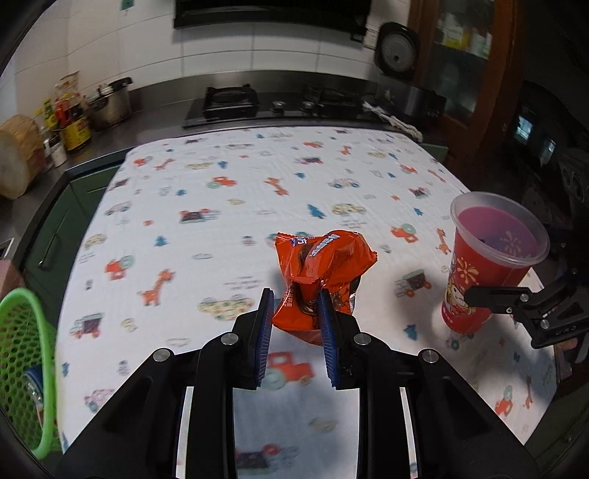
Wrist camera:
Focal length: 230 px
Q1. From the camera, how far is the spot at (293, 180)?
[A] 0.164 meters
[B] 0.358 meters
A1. B

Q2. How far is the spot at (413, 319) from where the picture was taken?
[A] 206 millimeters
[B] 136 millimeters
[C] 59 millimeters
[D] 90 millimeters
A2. A

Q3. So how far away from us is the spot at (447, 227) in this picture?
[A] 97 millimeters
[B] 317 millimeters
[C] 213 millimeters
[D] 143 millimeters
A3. B

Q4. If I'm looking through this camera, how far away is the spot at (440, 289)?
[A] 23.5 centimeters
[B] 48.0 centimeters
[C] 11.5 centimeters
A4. A

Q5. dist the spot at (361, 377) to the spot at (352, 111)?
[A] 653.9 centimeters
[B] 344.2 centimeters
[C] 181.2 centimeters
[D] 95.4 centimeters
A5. D

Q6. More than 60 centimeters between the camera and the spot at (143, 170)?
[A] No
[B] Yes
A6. A

